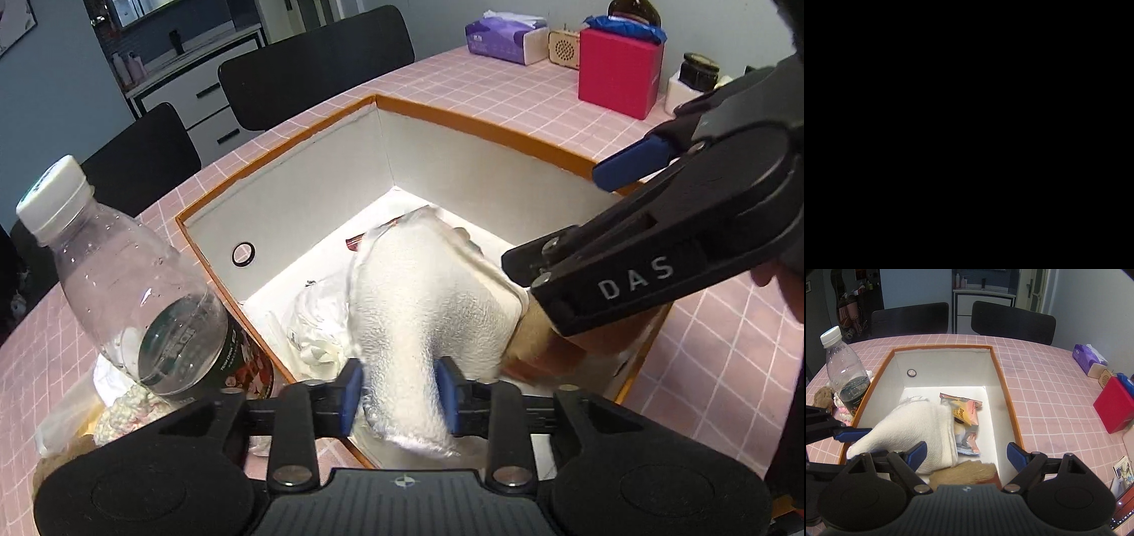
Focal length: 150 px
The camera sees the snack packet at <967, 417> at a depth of 28 cm.
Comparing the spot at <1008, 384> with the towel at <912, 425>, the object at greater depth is the spot at <1008, 384>.
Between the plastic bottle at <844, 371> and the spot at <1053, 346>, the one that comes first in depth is the plastic bottle at <844, 371>.
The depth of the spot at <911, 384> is 36 cm.
